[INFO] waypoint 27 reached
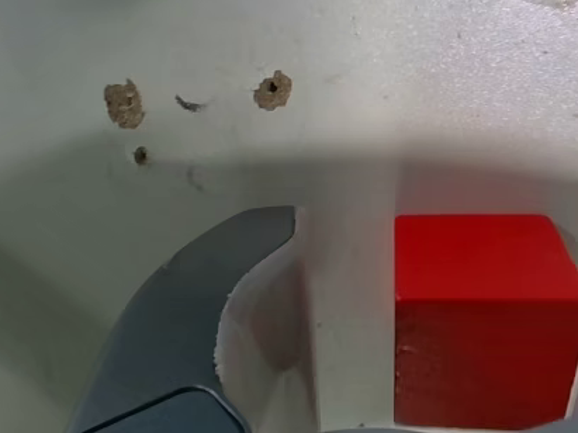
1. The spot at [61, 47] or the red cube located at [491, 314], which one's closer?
the red cube located at [491, 314]
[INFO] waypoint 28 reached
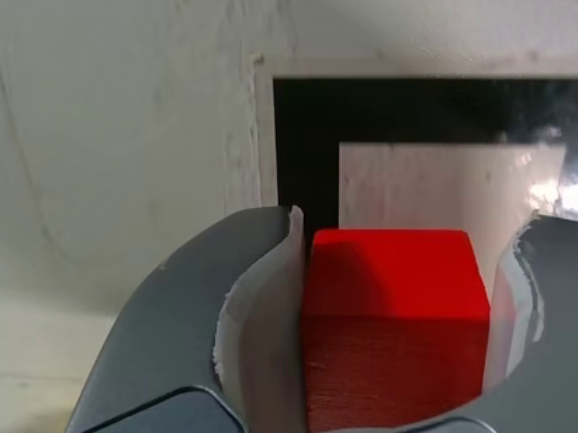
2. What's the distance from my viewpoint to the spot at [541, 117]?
roughly 0.145 metres
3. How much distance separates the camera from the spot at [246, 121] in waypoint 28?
roughly 0.157 metres
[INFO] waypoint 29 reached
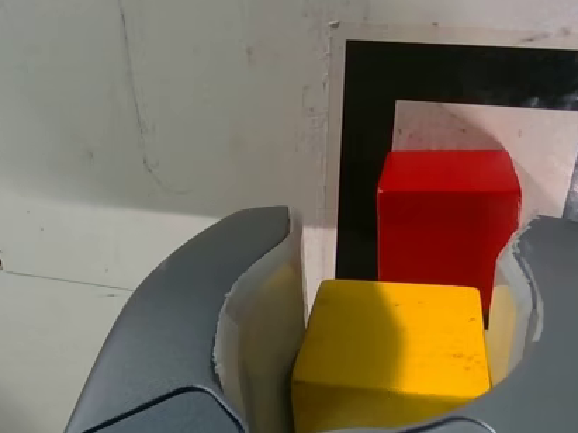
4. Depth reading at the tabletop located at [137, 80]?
roughly 0.207 metres
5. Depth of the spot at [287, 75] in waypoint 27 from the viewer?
roughly 0.130 metres
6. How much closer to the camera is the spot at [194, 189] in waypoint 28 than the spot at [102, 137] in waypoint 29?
0.054 metres
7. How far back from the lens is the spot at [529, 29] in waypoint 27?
roughly 0.118 metres
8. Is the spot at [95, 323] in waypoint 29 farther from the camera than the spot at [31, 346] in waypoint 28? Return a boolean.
true
